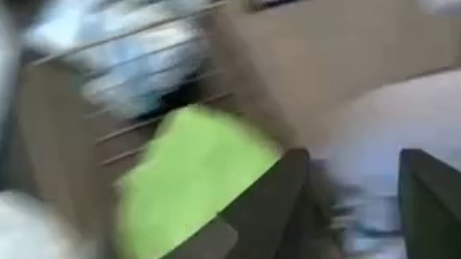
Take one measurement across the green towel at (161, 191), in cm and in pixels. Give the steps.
Actual span ≈ 15.6 cm
Edge pixels: (117, 231), (242, 122)
Span in pixels = sqrt((242 - 117)^2 + (231 - 122)^2) = 166 px
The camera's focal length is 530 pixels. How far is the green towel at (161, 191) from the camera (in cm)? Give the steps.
Distance from the camera = focal length * actual span / span in pixels = 530 * 15.6 / 166 = 49.8 cm
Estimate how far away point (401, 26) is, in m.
1.963
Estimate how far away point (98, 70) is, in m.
0.602
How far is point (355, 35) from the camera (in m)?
1.911
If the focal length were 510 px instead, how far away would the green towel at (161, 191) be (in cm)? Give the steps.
Distance from the camera = focal length * actual span / span in pixels = 510 * 15.6 / 166 = 47.9 cm
